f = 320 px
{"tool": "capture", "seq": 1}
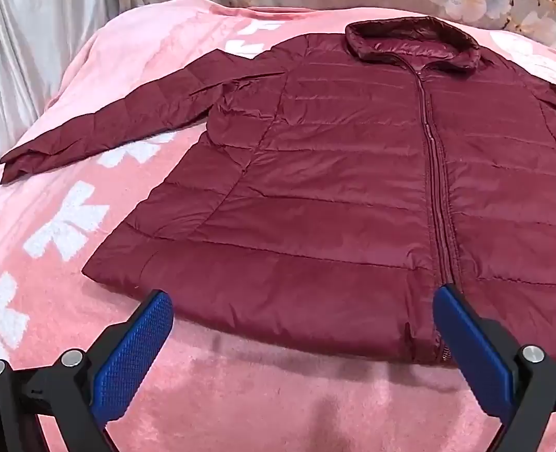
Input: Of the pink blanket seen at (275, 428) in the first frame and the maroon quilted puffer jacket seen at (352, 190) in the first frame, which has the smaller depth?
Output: pink blanket
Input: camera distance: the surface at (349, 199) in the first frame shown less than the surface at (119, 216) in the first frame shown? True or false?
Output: True.
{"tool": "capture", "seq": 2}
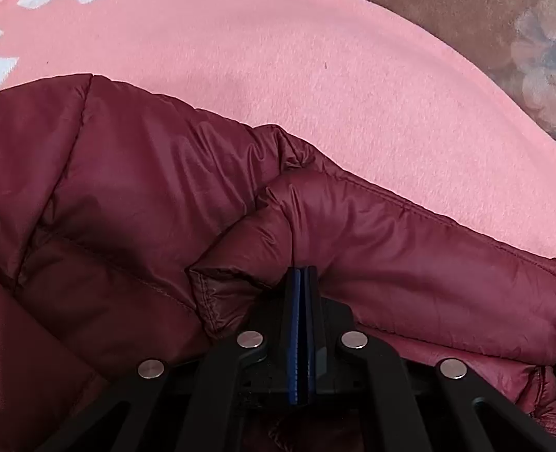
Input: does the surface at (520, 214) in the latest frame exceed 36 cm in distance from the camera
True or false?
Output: False.
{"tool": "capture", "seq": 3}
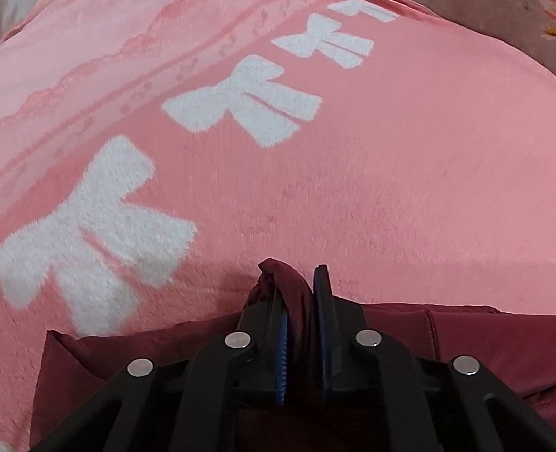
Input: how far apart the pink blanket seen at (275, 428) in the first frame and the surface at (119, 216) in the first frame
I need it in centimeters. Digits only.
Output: 24
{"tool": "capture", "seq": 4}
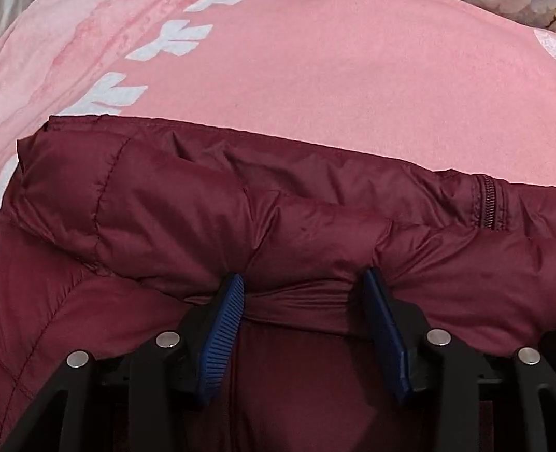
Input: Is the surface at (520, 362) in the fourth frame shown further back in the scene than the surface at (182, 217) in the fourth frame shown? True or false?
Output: False.
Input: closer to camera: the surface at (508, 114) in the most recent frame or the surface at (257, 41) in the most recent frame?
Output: surface at (508, 114) in the most recent frame
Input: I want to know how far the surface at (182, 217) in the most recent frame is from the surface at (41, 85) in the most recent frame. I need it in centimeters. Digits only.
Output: 40
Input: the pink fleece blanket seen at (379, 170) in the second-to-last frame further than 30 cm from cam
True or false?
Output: False.
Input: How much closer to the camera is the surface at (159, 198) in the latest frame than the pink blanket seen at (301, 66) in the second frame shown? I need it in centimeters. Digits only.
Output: 5
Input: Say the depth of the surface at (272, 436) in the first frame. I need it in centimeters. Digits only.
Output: 15
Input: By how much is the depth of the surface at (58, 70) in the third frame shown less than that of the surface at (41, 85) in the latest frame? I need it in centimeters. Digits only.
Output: 9
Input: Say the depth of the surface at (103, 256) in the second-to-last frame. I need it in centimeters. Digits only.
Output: 14
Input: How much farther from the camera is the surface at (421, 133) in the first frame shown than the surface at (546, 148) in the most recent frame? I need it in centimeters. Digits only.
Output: 9
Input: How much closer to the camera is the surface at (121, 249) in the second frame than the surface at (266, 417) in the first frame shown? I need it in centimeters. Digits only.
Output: 7
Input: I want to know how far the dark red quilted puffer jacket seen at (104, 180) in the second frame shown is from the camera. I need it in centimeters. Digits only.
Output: 9
